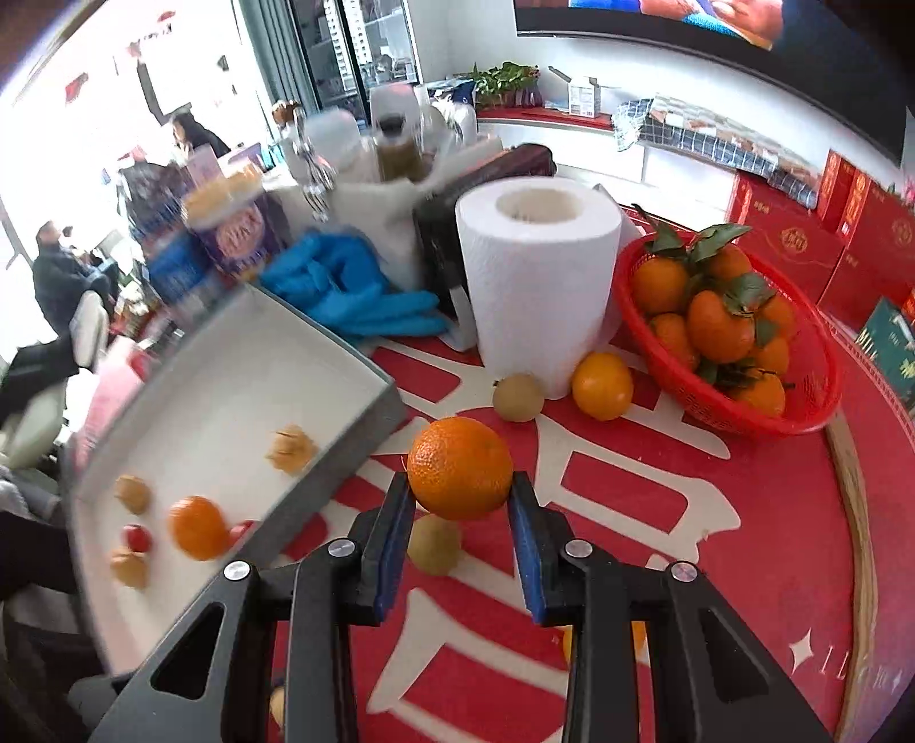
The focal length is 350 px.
Which is the far one, the paper towel roll or the brown-green round fruit located at [519, 398]?
The brown-green round fruit
What's the range from the camera to the cherry tomato located at [239, 530]? Round it.
About 0.15 m
Tell me if the brown-green round fruit located at [519, 398] is wider than 0.049 m.
No
